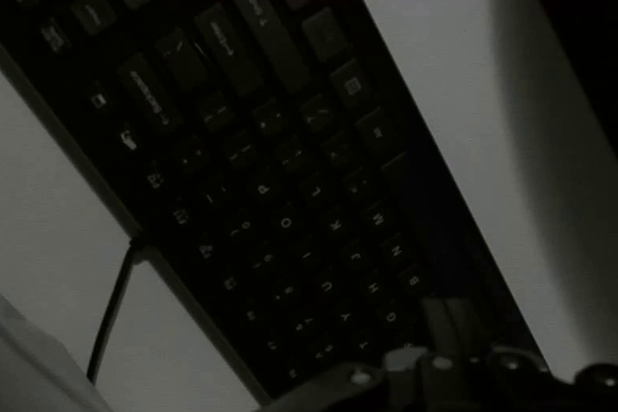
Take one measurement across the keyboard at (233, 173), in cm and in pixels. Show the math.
Physical span ≈ 13.6 cm
Endpoints: (149, 239), (388, 54)
Span in pixels = sqrt((388 - 149)^2 + (239 - 54)^2) = 302 px
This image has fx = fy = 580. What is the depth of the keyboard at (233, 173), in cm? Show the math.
Depth = focal length * physical span / span in pixels = 580 * 13.6 / 302 = 26.1 cm
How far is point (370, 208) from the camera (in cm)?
28.0
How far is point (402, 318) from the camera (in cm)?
30.0
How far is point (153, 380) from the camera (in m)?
0.31
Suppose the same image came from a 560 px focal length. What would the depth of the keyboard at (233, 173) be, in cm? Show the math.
Depth = focal length * physical span / span in pixels = 560 * 13.6 / 302 = 25.2 cm
